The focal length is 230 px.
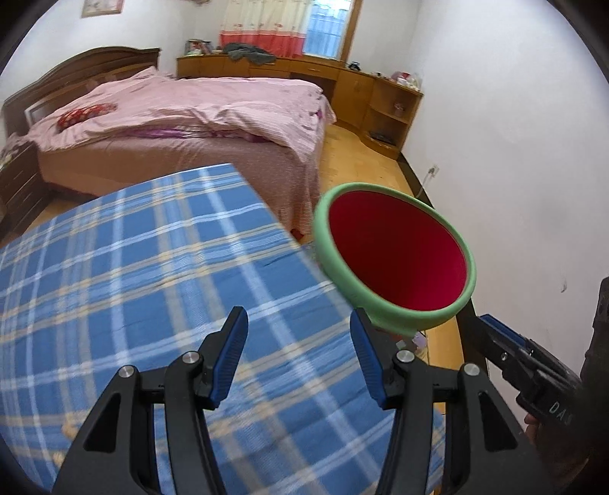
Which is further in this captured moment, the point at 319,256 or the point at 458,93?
the point at 458,93

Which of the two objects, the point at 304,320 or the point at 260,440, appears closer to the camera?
the point at 260,440

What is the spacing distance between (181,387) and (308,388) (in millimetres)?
138

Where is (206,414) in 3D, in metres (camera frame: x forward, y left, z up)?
(0.139, 0.074, -0.127)

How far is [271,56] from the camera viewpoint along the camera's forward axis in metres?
2.176

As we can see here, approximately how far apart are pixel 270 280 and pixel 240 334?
13.7cm

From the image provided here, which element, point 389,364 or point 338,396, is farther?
point 338,396

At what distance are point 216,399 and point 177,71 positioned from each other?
385.2 cm

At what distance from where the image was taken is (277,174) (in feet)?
2.472

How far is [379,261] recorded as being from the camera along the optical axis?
45.0 cm

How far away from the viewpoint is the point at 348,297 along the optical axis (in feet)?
0.790

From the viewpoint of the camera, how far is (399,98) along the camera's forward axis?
6.439 feet

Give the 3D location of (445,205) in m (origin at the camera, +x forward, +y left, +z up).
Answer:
(1.258, -0.910, 0.295)

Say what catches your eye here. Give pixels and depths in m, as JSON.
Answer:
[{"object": "blue plaid tablecloth", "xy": [134, 273], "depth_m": 0.210}]

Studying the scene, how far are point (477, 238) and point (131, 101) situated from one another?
228.2cm

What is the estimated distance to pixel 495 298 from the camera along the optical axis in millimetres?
736

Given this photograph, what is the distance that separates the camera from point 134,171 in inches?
30.08

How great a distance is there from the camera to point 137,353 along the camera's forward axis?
0.157 meters
